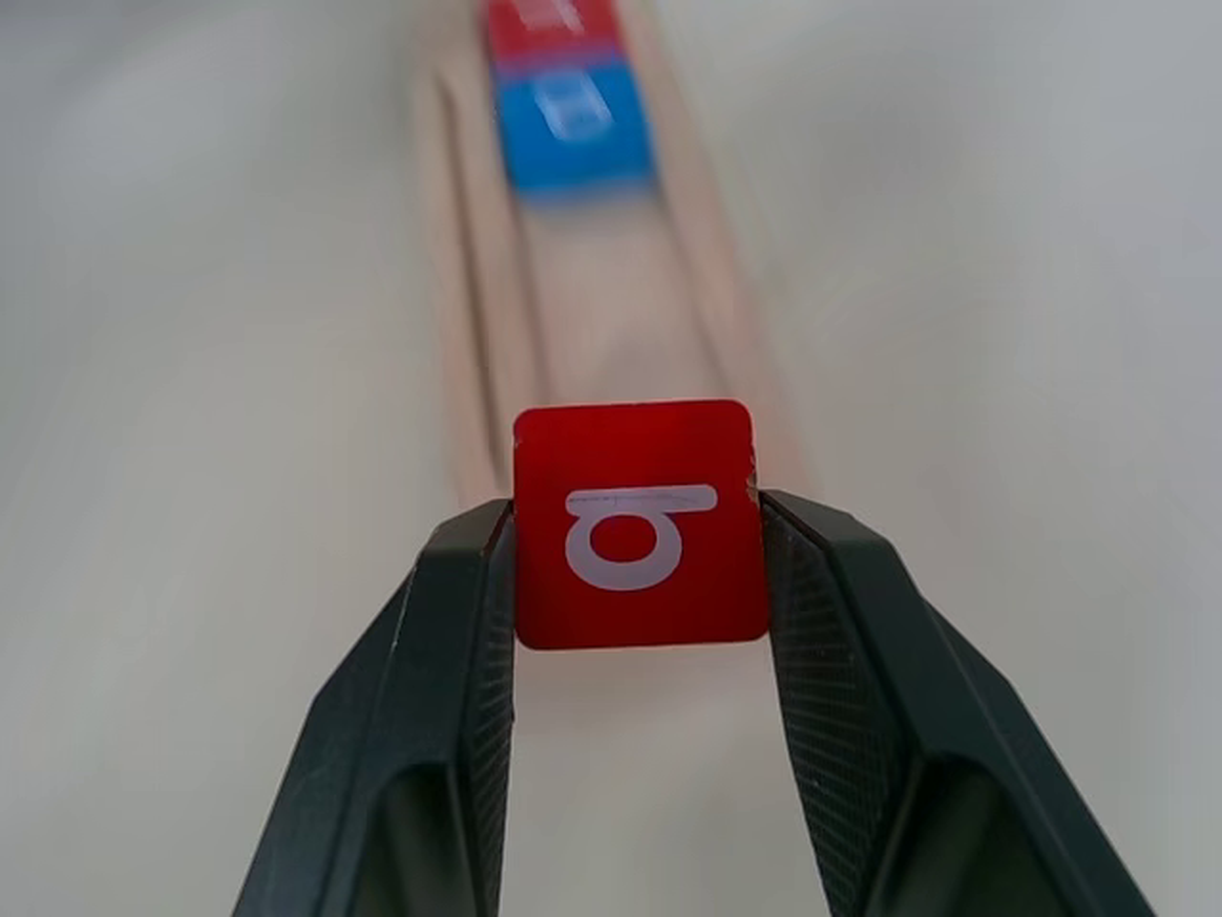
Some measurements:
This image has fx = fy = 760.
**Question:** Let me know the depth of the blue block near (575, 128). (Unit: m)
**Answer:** Roughly 0.180 m.

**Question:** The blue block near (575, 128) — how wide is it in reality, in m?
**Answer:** Close to 0.035 m.

